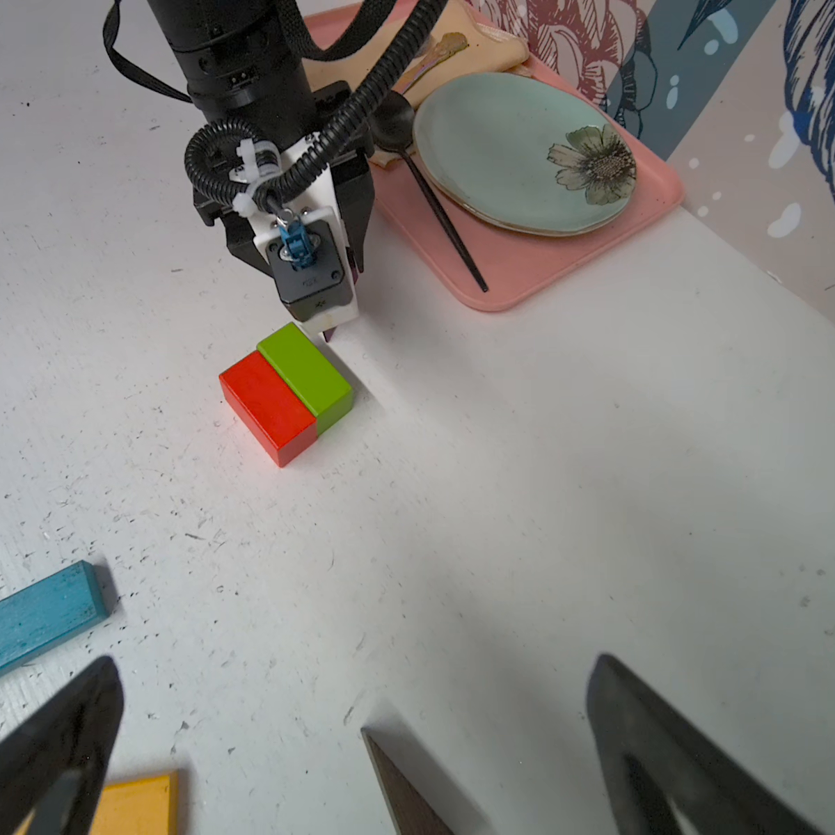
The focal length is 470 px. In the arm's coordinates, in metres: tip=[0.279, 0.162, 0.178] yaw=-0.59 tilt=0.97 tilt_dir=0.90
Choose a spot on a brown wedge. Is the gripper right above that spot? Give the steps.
Brown wedge: at (405, 788)
Going straight down, the gripper lands at: (317, 684)
Offset right in the image: about 0.039 m
Offset up in the image: about -0.037 m
Image right, in the arm's axes = (cos(yaw), sin(yaw)) = (cos(-0.59), sin(-0.59)) = (0.831, -0.556)
Image up, in the arm's axes = (-sin(yaw), cos(yaw)) = (0.556, 0.831)
Move = offset right * image right + offset up * image up = 0.039 * (0.831, -0.556) + (-0.037) * (0.556, 0.831) = (0.012, -0.052) m
Target = tip + move = (0.279, 0.162) + (0.012, -0.052) = (0.291, 0.110) m
Distance to move = sqrt(0.012^2 + (-0.052)^2) = 0.053 m
Lined up (within 0.02 m)? 0.053 >= 0.02, so no
